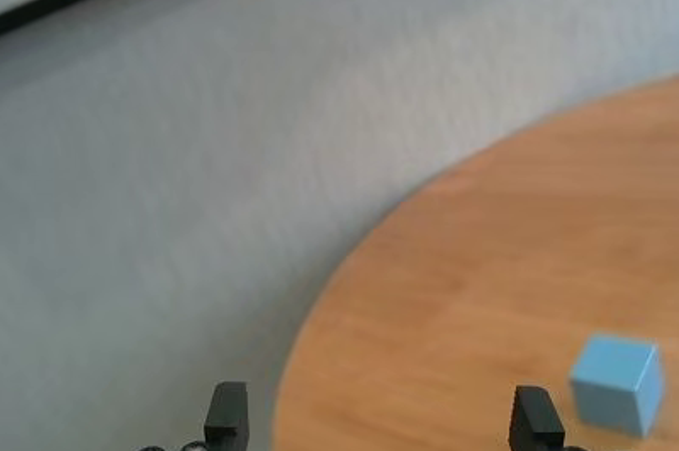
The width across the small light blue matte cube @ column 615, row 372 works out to 4.4 centimetres.
